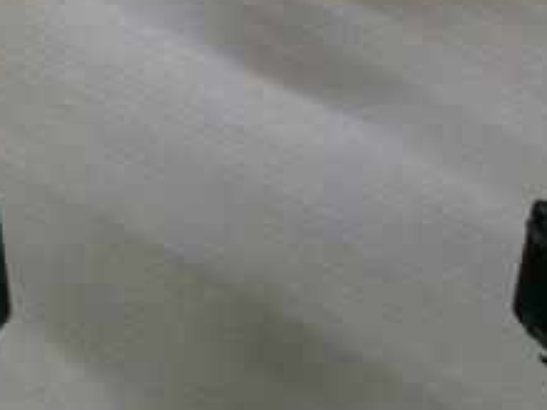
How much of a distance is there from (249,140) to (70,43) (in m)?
0.063

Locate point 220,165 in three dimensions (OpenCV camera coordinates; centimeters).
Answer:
(-1.6, -1.2, 15.9)

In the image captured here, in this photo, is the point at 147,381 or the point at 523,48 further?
the point at 523,48

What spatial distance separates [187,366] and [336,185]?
67 millimetres

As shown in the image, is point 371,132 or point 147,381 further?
point 371,132

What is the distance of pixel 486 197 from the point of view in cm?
16.9

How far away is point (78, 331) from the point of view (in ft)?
0.472

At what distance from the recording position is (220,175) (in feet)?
0.520

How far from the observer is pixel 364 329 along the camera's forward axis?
0.512ft

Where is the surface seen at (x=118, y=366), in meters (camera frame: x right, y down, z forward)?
(-0.042, 0.044, 0.144)

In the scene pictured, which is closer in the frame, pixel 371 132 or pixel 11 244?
pixel 11 244

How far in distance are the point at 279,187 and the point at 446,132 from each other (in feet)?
0.180

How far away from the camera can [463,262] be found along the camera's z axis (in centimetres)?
16.4

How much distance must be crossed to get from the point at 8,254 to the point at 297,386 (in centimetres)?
8.8

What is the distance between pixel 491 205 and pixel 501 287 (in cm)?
2.4

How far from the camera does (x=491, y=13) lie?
7.18 inches

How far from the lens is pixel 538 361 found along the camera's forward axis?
0.162 meters

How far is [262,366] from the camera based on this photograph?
0.491 feet

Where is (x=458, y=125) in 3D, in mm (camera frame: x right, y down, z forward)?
(56, -25, 173)

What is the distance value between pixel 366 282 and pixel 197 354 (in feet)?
0.170

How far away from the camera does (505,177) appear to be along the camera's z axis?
0.562 feet
